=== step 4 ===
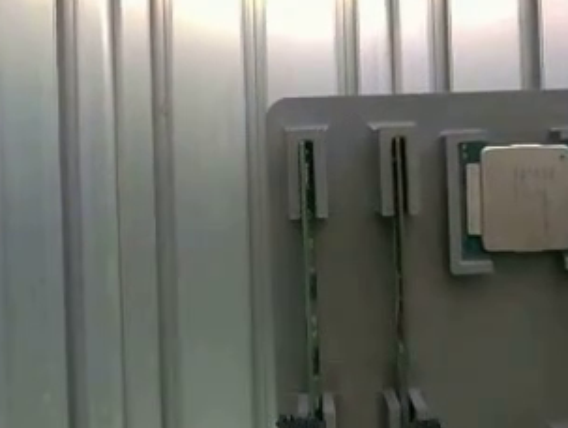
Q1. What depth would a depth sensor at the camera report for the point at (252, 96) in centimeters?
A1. 31.7 centimetres

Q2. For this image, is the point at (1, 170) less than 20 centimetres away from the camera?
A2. Nope

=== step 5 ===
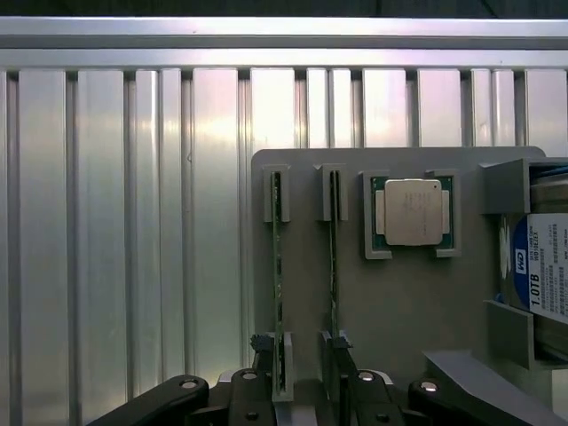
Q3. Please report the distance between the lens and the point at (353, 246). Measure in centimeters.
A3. 23.7 centimetres

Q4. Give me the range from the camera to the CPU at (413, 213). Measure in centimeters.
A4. 22.6 centimetres

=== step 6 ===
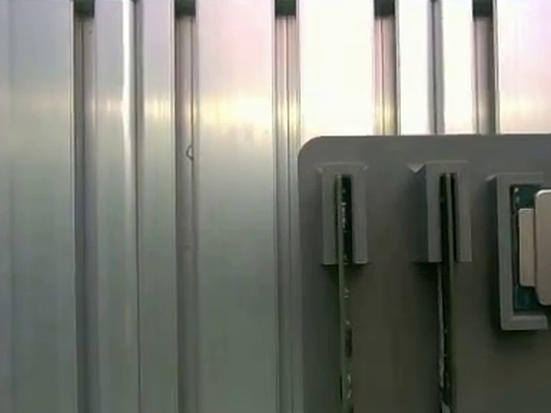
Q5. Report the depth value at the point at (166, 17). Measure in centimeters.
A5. 23.8 centimetres

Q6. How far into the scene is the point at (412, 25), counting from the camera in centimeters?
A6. 23.0 centimetres

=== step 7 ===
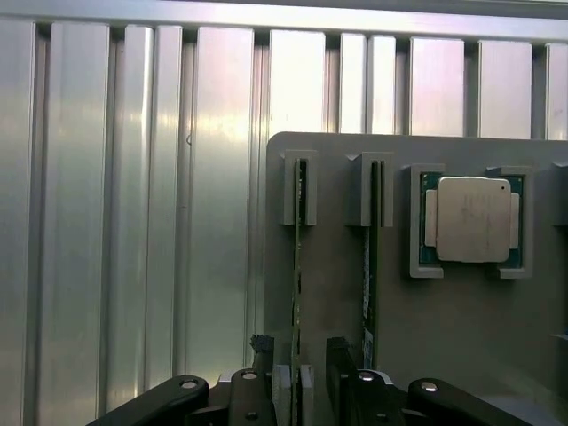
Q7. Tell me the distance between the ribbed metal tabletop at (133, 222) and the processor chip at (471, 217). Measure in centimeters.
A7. 17.7 centimetres

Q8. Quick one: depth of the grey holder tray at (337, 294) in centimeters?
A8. 18.5 centimetres

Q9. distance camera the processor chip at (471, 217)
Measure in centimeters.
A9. 17.5 centimetres

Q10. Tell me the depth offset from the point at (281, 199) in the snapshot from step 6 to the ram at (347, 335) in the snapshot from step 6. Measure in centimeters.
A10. -3.0 centimetres

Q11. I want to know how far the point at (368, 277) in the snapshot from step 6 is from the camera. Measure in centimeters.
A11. 21.2 centimetres

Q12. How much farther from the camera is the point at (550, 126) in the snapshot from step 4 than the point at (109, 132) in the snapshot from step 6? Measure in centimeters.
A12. 7.0 centimetres

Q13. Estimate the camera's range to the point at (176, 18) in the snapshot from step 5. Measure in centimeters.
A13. 24.4 centimetres

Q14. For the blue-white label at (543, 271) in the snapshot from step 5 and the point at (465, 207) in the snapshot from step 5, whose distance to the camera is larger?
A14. The point at (465, 207) in the snapshot from step 5

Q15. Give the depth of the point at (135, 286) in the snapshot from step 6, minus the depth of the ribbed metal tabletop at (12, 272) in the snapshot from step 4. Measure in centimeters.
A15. -9.4 centimetres

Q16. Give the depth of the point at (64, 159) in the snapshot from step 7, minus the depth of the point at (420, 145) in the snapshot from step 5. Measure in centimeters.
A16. -5.8 centimetres

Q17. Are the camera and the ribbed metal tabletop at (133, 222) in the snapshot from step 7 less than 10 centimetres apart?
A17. Nope

